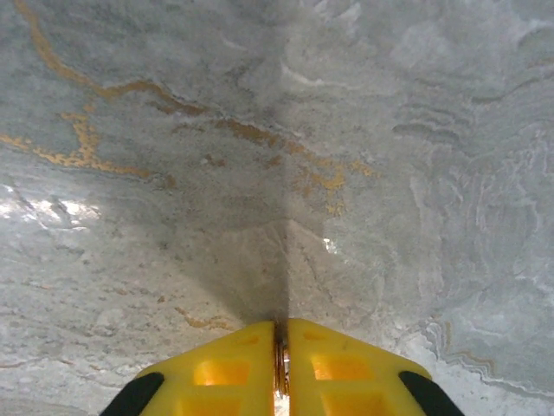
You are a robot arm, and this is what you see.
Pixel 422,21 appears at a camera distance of 66 millimeters.
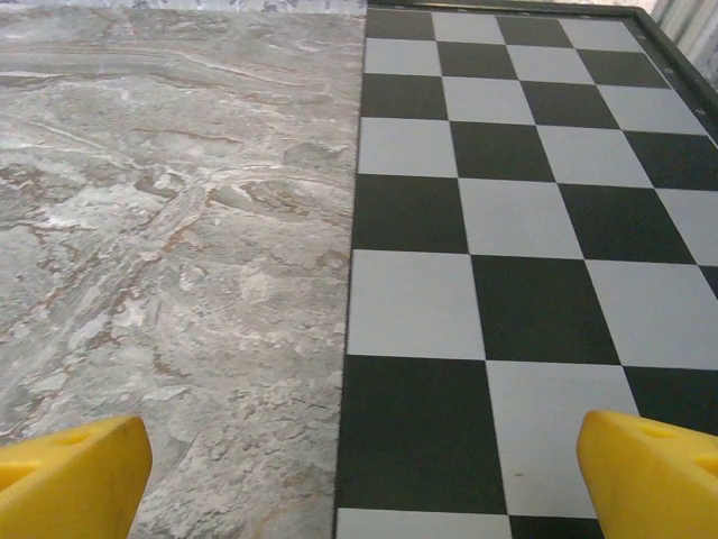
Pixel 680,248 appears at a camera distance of 155 millimeters.
